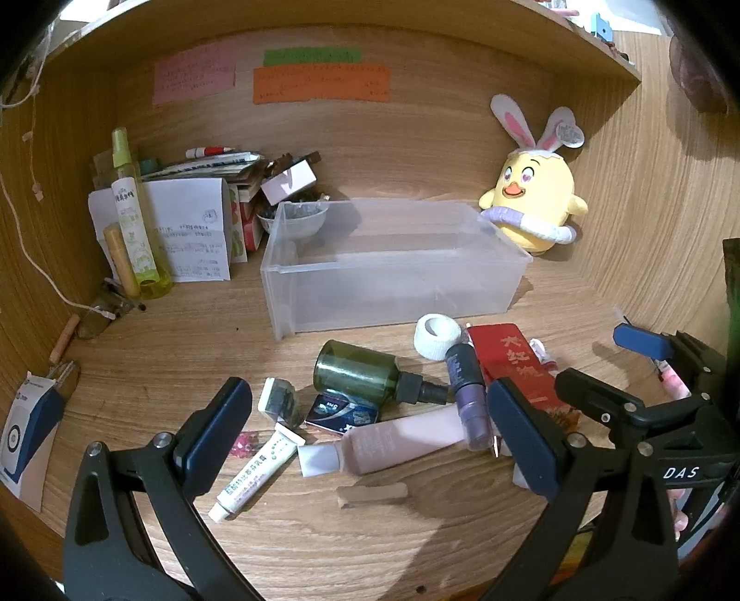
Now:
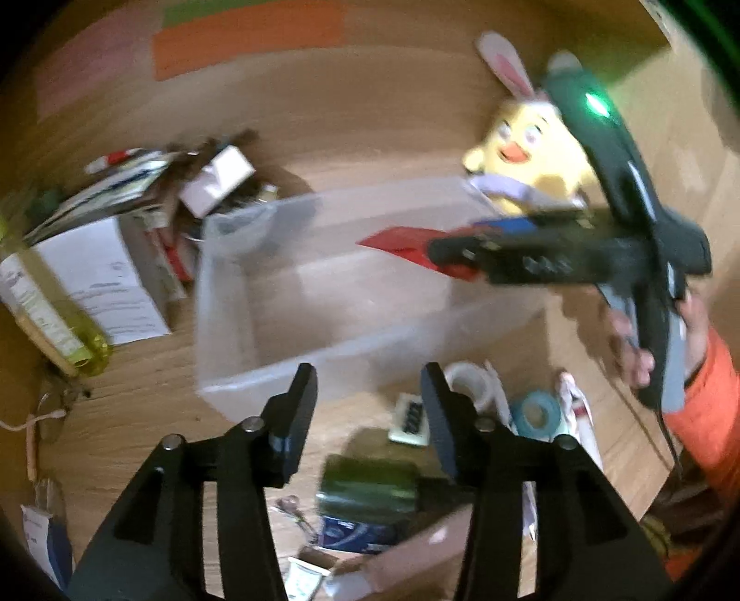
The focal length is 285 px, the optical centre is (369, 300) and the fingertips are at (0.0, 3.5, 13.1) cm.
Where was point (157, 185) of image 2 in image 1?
[249, 171]
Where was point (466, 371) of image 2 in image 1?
[445, 320]
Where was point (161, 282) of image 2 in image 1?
[233, 244]
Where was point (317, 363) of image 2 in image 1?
[345, 269]
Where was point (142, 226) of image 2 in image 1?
[231, 197]
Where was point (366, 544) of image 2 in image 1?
[344, 425]
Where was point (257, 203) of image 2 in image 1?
[316, 202]
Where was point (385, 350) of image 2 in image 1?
[396, 278]
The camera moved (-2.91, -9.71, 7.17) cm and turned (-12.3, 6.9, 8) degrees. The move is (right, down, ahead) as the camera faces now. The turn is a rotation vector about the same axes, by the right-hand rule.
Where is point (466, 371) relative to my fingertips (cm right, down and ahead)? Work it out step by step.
Match in image 1: (445, 320)
Lens distortion: small
With the camera's turn undone = (445, 320) rotated by (12.3, -6.9, -8) degrees = (408, 251)
Shift in y = 251 − 371 = -120 px
Pixels from centre = 251 − 300 = -49 px
Depth = (focal length × move down − pixels from centre × move ahead) / shift = (285 × (-9.71) − (-49) × 7.17) / (-120) = (-2767.35 − (-351.33)) / (-120) = -2416.02 / (-120) = 20.1 cm
Right of the camera ≈ 7.4 cm
Down from the camera ≈ 5.4 cm
From the fingertips = (right, down, depth) − fingertips = (7.4, 5.4, 20.1) − (0.0, 3.5, 13.1) = (7.4, 1.9, 7.0) cm
If I closed now, would that point be between the fingertips? no
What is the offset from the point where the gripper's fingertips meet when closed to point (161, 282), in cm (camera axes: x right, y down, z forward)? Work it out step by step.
Match in image 1: (233, 244)
Lens distortion: large, but it has little effect on this depth
With the camera's turn undone = (233, 244) rotated by (12.3, -6.9, -8) degrees = (165, 195)
Shift in y = 195 − 282 = -87 px
Pixels from centre = 195 − 300 = -105 px
Depth = (focal length × move down − pixels from centre × move ahead) / shift = (285 × (-9.71) − (-105) × 7.17) / (-87) = (-2767.35 − (-752.85)) / (-87) = -2014.5 / (-87) = 23.2 cm
Right of the camera ≈ -21.0 cm
Down from the camera ≈ -1.8 cm
From the fingertips = (right, down, depth) − fingertips = (-21.0, -1.8, 23.2) − (0.0, 3.5, 13.1) = (-21.0, -5.3, 10.1) cm
If I closed now, would that point be between the fingertips? no
